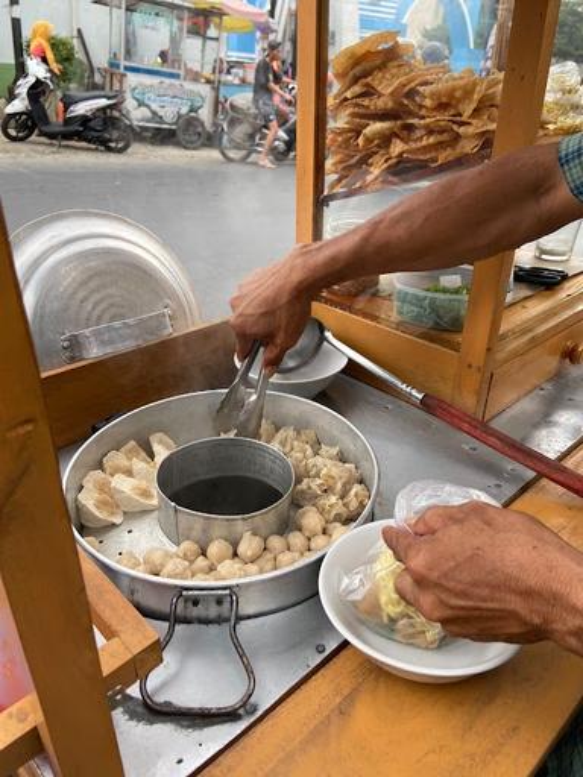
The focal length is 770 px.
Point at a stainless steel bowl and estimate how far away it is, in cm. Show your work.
Position in the image: (149, 531)
Edges: (76, 534), (374, 459)
Apparent size = sqrt((374 - 76)^2 + (534 - 459)^2) = 307 px
Actual size: about 40.0 cm
Distance from the camera = focal length * actual size / apparent size = 770 * 40.0 / 307 = 100.3 cm
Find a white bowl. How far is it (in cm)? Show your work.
Position in the image: (387, 648)
Edges: (322, 563), (471, 676)
Apparent size = sqrt((471 - 322)^2 + (676 - 563)^2) = 187 px
Actual size: about 19.2 cm
Distance from the camera = focal length * actual size / apparent size = 770 * 19.2 / 187 = 79.1 cm
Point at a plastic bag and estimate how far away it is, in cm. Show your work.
Position in the image: (387, 569)
Edges: (377, 632), (436, 480)
Apparent size = sqrt((436 - 377)^2 + (632 - 480)^2) = 163 px
Actual size: about 17.2 cm
Distance from the camera = focal length * actual size / apparent size = 770 * 17.2 / 163 = 81.3 cm
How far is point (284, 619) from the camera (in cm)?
85.7
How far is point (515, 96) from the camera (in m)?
1.016
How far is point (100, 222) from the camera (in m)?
1.168
